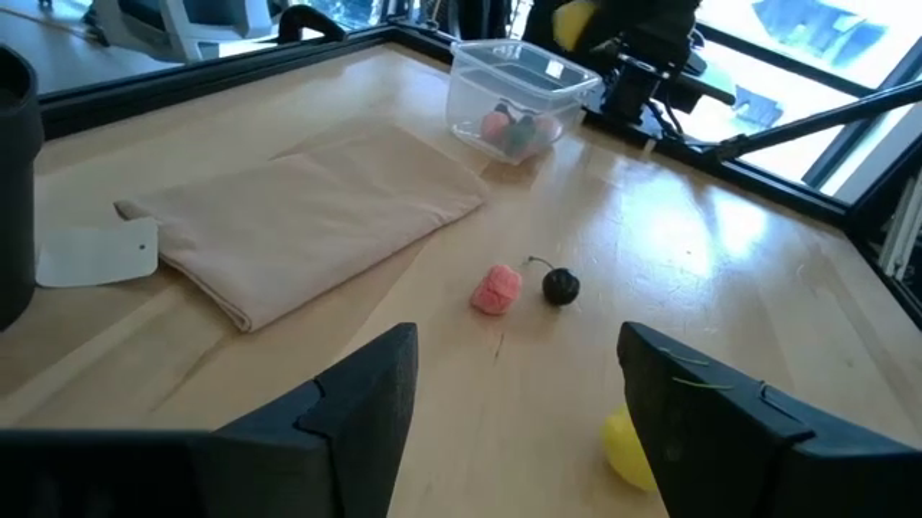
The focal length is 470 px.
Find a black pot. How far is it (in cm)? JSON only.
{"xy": [20, 117], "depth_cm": 15.3}
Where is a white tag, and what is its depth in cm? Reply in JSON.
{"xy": [88, 256], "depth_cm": 22.3}
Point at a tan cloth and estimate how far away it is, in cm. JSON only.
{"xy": [274, 229], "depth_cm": 27.5}
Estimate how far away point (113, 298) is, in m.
0.216
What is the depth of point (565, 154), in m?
0.554
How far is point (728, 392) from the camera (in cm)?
6.9
